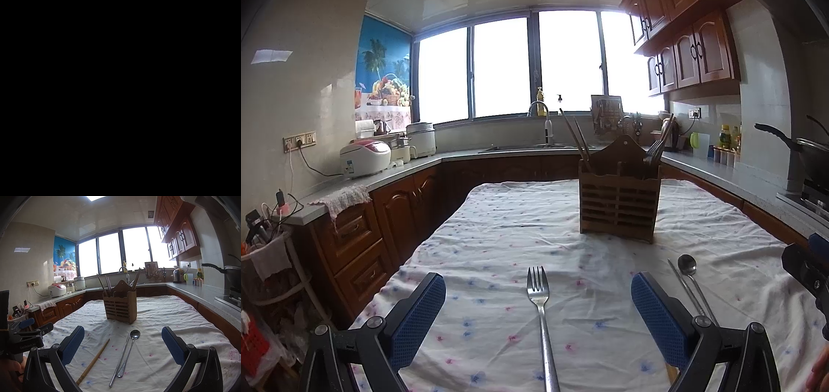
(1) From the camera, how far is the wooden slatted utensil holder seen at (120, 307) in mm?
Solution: 398 millimetres
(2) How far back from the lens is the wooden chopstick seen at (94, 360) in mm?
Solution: 196 millimetres
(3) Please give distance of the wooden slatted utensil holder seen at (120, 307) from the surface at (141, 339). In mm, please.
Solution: 169 millimetres
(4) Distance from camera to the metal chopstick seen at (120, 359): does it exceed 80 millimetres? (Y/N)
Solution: Y
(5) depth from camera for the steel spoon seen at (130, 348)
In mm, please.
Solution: 239 millimetres
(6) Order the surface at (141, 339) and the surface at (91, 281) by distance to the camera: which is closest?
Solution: the surface at (141, 339)
